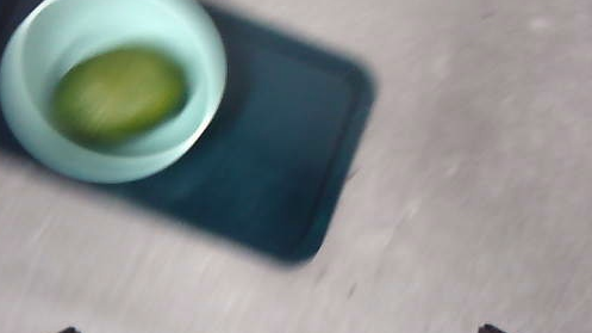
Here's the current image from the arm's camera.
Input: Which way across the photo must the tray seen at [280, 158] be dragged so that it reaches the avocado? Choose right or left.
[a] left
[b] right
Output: a
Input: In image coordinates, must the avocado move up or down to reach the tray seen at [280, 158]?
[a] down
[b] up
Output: a
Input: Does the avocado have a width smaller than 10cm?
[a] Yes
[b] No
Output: a
